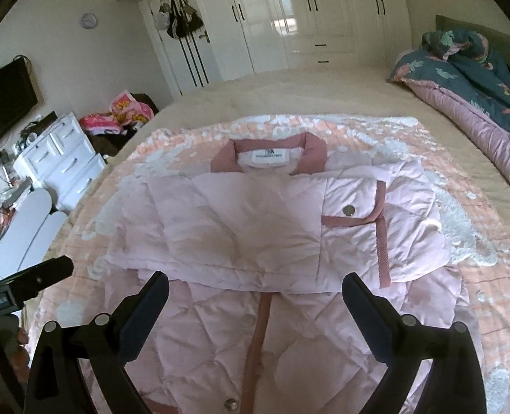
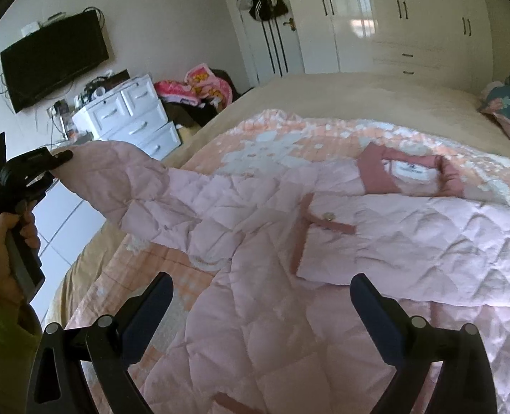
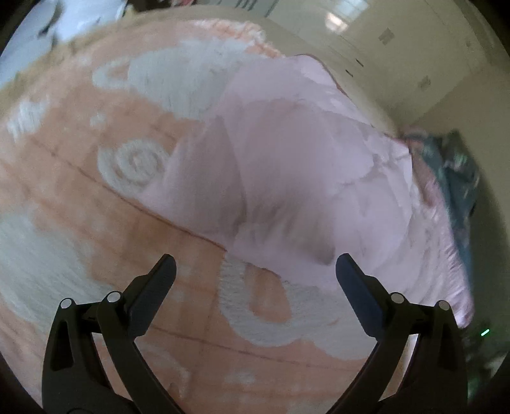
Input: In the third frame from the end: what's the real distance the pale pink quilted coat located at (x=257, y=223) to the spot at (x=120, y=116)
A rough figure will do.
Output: 2099 mm
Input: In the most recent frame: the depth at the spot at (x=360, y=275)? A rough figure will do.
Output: 81 mm
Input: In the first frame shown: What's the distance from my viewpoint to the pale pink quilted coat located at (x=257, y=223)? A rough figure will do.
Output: 249 mm
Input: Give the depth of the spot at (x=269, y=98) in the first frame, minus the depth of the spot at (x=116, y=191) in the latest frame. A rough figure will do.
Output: 678 mm
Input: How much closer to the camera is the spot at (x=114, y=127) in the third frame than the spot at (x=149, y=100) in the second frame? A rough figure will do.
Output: 1082 mm
